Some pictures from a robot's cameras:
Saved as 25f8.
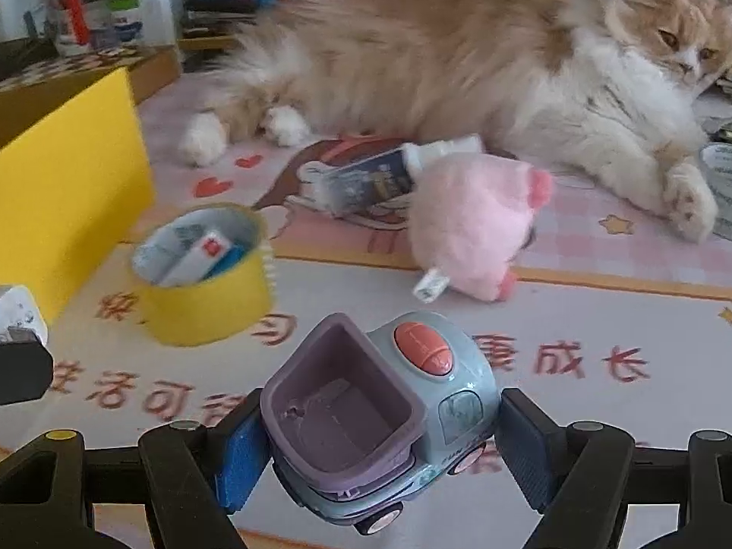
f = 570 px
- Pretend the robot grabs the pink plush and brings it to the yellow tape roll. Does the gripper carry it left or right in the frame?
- Left.
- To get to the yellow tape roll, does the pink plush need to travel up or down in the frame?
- Down.
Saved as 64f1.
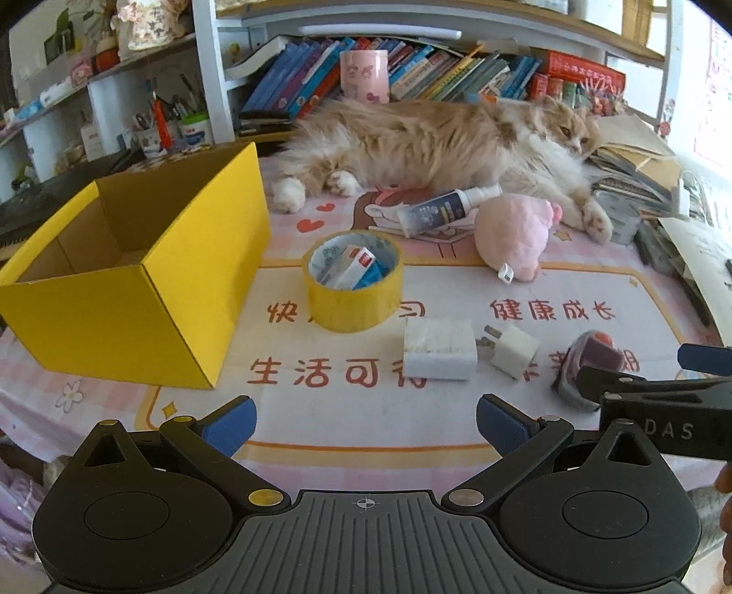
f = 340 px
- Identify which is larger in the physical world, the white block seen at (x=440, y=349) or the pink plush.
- The pink plush.
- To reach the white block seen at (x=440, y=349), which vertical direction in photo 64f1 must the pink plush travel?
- Down.
